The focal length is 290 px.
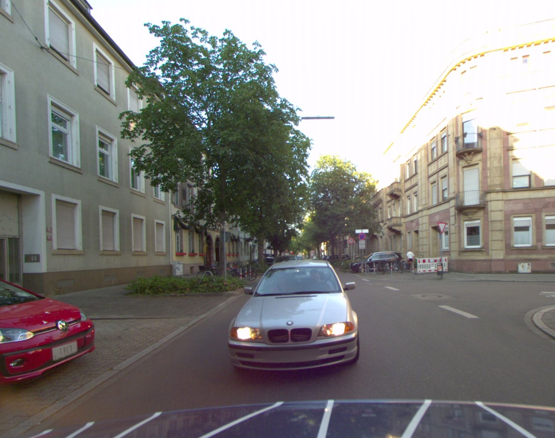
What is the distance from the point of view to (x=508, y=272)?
48.8 feet

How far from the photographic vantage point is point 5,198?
38.8 feet

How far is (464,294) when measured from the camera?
947 cm

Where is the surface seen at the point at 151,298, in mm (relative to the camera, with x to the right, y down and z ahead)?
(-4583, 3100, 11702)

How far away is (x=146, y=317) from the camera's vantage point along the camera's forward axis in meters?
8.70

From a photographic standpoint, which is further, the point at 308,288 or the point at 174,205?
the point at 174,205

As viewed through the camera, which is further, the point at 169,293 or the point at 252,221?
the point at 252,221

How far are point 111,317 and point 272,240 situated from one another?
2874cm

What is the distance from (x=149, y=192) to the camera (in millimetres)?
19934

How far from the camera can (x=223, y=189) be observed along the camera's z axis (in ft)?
46.7

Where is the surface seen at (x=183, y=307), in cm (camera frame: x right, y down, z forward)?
(-295, 296, 992)

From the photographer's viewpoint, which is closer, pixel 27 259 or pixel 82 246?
pixel 27 259

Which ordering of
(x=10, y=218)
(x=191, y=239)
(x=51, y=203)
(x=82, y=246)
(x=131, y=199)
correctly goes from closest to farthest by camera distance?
(x=10, y=218) → (x=51, y=203) → (x=82, y=246) → (x=131, y=199) → (x=191, y=239)

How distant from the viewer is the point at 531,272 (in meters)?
14.3

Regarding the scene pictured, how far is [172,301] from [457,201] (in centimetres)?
1753

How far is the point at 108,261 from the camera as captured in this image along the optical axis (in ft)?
50.9

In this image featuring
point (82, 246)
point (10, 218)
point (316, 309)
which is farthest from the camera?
point (82, 246)

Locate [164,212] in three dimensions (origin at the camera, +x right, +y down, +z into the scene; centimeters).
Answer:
(-730, -30, 2168)

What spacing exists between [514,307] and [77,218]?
16.6m

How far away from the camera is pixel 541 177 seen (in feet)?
48.6

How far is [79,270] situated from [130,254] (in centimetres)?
359

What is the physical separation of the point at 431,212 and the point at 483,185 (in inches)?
224

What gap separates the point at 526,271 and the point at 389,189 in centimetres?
1690
